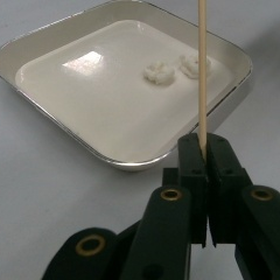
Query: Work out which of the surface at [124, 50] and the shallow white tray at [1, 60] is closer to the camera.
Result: the shallow white tray at [1, 60]
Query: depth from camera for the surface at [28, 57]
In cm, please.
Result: 20.9 centimeters
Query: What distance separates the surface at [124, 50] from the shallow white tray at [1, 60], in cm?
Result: 9.2 centimeters
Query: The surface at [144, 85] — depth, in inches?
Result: 7.8 inches
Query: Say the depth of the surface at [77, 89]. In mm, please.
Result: 195 millimeters
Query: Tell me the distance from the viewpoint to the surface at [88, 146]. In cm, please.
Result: 14.3 centimeters
